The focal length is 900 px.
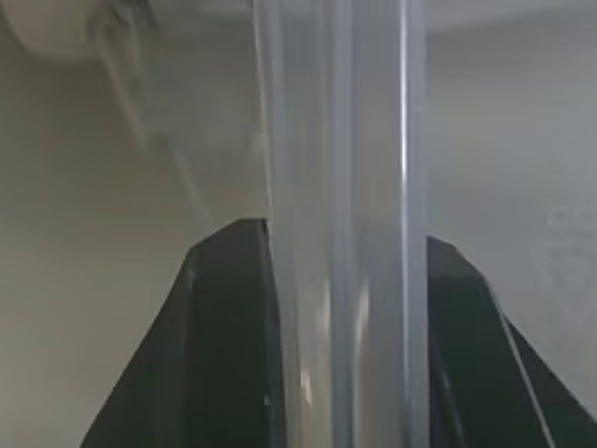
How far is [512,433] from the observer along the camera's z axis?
6.6 centimetres

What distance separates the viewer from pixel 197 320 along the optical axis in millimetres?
73

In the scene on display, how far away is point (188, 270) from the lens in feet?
0.267

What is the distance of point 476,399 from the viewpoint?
0.068 m

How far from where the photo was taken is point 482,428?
6.6 cm

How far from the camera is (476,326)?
0.242 feet

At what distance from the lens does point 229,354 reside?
6.9 cm

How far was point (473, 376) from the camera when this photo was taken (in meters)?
0.070
